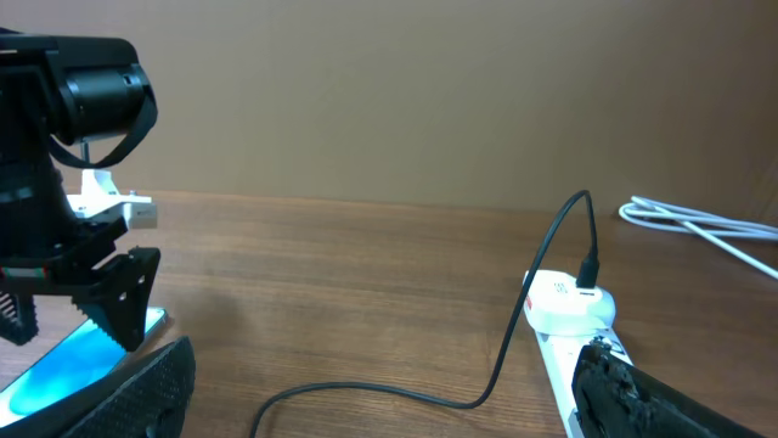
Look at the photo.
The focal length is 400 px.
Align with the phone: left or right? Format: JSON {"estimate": "left"}
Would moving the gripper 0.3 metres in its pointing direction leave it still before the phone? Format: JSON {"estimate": false}
